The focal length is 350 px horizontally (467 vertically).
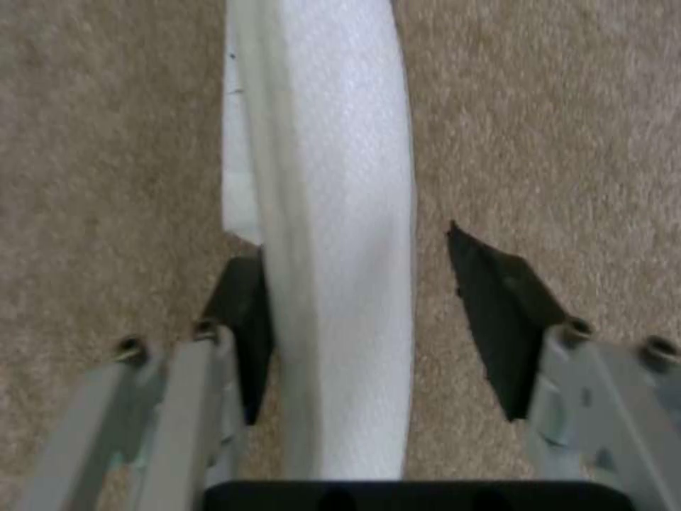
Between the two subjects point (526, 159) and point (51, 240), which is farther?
point (526, 159)

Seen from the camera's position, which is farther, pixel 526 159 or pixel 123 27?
pixel 526 159

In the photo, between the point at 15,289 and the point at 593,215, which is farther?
the point at 593,215

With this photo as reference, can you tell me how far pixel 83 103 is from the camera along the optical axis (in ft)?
0.461

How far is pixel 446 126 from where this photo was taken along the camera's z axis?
172mm

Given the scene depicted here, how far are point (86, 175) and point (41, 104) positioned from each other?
0.026 m

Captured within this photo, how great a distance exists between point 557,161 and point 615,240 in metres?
0.048

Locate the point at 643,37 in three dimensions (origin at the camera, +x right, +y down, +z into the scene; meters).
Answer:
(0.172, -0.093, 0.195)

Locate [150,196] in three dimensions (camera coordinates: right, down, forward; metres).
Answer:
(-0.081, -0.019, 0.145)

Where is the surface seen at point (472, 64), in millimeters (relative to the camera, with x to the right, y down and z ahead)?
(67, -73, 174)

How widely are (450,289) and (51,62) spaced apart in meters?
0.188

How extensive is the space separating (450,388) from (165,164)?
0.153 m

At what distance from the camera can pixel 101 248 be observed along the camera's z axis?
0.462 ft

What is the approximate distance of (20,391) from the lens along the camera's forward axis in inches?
5.31

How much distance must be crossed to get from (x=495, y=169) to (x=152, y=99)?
0.163m

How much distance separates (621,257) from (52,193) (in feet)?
0.910

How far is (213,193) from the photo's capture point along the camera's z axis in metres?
0.151

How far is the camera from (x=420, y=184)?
0.554 ft

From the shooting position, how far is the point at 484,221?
0.573 feet

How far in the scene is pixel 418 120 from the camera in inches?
6.64

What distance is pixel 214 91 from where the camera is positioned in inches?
5.96
